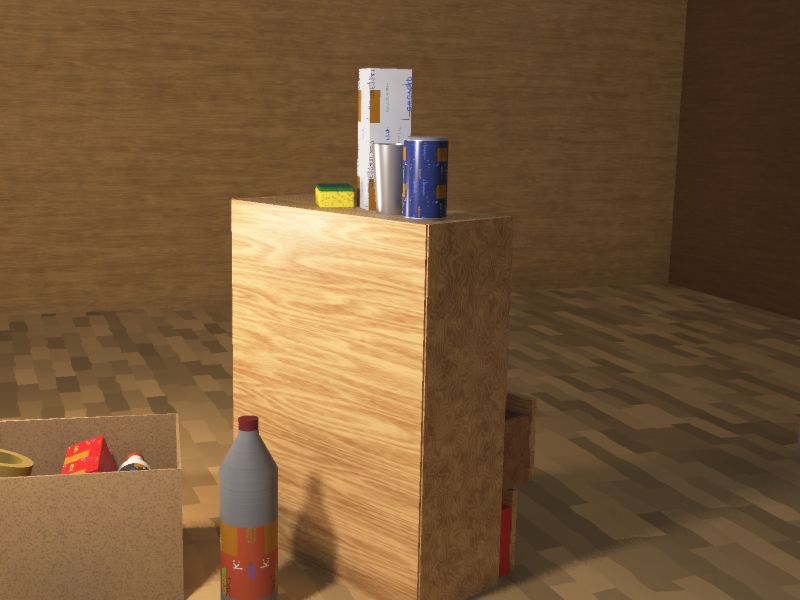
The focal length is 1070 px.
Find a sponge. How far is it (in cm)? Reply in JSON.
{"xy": [334, 195], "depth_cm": 173.2}
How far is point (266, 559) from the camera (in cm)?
161.0
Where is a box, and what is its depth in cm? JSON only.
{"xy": [380, 121], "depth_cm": 168.4}
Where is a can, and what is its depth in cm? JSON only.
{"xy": [425, 178], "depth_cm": 155.6}
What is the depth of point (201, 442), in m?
2.46
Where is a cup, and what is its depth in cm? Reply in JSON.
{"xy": [388, 177], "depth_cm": 163.1}
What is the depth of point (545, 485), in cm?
223.1
